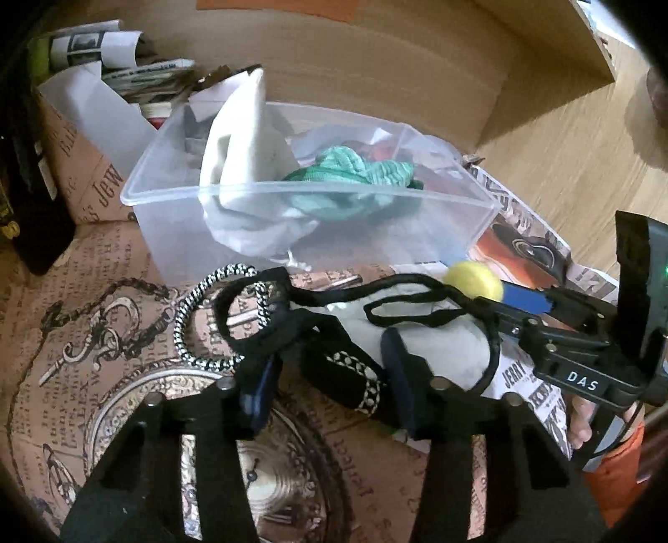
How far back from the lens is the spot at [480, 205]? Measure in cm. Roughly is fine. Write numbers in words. Seventeen centimetres
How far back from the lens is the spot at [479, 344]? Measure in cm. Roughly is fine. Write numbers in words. Twelve centimetres
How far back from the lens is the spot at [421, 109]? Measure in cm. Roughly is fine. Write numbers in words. Thirty-five centimetres
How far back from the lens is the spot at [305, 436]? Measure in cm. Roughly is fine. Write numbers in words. Ten centimetres
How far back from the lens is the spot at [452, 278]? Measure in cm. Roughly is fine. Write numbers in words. Seventeen centimetres
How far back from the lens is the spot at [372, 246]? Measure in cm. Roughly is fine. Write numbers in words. Seventeen centimetres
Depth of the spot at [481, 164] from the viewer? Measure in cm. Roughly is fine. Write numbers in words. Forty-two centimetres
